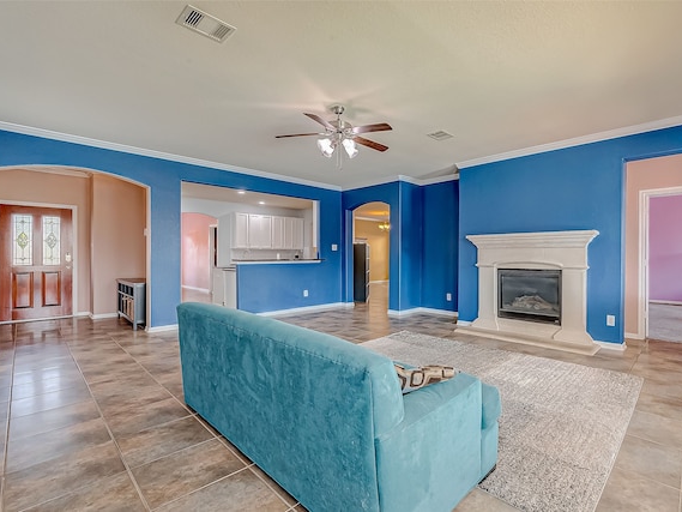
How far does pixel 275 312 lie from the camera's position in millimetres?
6816

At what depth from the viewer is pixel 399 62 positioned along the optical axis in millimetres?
2655

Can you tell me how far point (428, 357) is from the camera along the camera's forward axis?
12.9 ft

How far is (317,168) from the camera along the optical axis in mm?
6085

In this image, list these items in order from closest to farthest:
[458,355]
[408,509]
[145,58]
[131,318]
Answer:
[408,509] < [145,58] < [458,355] < [131,318]

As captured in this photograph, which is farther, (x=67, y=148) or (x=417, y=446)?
(x=67, y=148)

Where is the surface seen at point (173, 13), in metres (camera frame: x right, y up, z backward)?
(-1.05, 1.52, -2.18)

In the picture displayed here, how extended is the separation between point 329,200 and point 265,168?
6.30 feet

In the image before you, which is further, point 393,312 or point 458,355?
point 393,312

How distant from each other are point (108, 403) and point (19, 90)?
2.95m

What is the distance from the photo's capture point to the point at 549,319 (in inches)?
182

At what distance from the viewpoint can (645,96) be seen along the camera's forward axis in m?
3.15

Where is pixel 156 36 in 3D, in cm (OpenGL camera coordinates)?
(-127, 152, -241)

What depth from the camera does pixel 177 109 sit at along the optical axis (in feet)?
11.8

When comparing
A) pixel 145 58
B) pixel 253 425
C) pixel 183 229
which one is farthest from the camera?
pixel 183 229

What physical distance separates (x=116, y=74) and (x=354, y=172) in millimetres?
4030

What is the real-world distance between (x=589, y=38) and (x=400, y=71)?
1.32 m

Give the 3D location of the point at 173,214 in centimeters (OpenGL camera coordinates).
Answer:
(-260, 65, -539)

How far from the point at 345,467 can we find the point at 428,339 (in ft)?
12.0

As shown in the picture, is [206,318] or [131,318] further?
[131,318]

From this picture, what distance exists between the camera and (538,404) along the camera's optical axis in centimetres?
266

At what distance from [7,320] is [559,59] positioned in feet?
27.9

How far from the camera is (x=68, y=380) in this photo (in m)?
3.29
